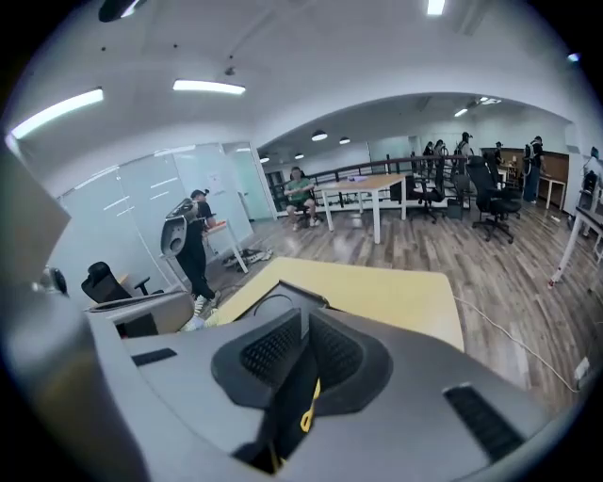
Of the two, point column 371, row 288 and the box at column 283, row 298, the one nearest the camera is the box at column 283, row 298.
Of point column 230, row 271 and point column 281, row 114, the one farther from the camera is point column 281, row 114.
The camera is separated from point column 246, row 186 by 3.96 m.
